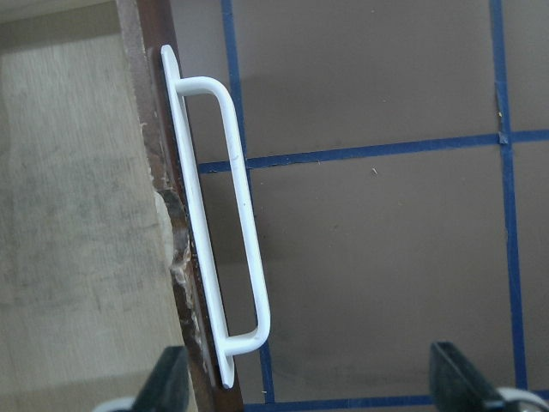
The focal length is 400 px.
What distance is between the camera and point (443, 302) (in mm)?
364

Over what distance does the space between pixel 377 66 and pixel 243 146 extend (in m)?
0.141

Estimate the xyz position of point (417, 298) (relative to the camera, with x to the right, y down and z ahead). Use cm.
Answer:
(13.1, 8.3, 36.7)

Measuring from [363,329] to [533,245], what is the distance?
0.553ft

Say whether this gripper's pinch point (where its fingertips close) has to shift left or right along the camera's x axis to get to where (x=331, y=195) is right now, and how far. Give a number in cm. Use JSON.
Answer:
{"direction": "right", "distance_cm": 4.0}

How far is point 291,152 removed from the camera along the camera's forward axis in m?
0.370

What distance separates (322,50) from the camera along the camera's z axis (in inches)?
14.20

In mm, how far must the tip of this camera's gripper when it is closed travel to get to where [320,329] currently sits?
228

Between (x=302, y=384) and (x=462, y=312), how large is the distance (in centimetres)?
16.5

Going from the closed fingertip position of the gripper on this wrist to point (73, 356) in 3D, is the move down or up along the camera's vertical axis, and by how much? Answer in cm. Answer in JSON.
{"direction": "down", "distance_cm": 4.5}

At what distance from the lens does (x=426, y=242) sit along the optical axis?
0.362 m

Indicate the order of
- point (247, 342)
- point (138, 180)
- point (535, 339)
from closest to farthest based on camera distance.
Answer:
point (247, 342), point (138, 180), point (535, 339)

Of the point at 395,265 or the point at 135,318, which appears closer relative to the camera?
the point at 135,318

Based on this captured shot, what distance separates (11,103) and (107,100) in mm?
66

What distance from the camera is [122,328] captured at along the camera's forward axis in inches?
10.73

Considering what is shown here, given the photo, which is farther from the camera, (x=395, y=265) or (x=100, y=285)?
(x=395, y=265)

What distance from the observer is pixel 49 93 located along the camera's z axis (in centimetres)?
26.2

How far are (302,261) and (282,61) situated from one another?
186mm

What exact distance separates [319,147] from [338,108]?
39mm

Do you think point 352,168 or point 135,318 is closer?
point 135,318

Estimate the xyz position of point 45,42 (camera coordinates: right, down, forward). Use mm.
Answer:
(-151, -108, 260)

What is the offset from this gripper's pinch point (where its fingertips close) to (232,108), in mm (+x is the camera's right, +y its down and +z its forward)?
(-36, -113, 63)

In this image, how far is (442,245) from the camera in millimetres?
361

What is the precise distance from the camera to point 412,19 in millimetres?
350

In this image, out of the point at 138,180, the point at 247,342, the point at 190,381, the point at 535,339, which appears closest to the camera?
the point at 190,381

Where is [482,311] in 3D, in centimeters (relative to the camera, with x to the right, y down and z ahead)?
(18.8, 9.4, 36.1)

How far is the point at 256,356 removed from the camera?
0.387m
